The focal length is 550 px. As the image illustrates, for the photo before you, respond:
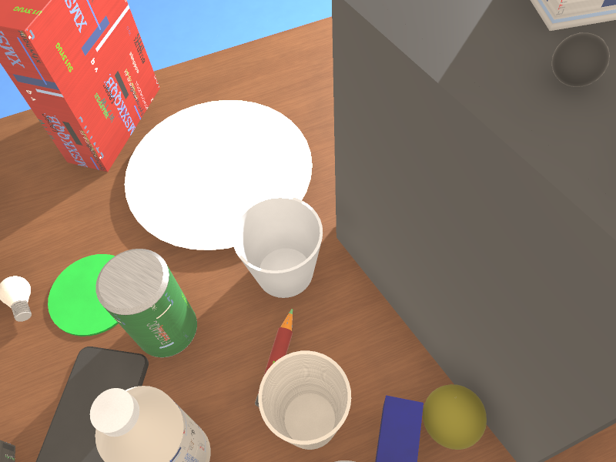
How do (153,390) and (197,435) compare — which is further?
(197,435)

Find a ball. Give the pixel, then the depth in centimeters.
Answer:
(454,416), 48.1 centimeters

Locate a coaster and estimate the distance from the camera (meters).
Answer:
(80,299), 0.618 meters

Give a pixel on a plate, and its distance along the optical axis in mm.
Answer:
[213,170], 703 mm

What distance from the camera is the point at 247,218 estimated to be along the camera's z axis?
0.575 meters

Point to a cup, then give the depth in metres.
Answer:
(279, 243), 0.631 metres

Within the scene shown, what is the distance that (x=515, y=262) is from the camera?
34.3 centimetres

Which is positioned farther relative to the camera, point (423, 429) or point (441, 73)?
point (423, 429)

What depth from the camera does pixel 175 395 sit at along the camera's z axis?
56.0 cm

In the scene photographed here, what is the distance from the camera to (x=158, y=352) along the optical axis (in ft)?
1.846

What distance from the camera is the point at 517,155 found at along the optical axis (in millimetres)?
290

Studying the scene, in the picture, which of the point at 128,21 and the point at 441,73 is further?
the point at 128,21

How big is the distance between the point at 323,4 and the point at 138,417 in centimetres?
194.2

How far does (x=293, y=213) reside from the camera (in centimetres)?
59.0

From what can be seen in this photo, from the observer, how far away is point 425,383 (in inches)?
21.74

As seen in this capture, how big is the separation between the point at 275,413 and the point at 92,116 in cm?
40.8

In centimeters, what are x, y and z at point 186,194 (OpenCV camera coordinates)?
(-15.0, -4.5, 68.6)

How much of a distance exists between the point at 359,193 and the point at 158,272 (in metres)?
0.197

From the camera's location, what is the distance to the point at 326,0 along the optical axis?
206.8cm

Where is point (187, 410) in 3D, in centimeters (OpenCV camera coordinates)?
(-12.0, 17.9, 55.1)

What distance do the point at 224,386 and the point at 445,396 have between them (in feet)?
0.717
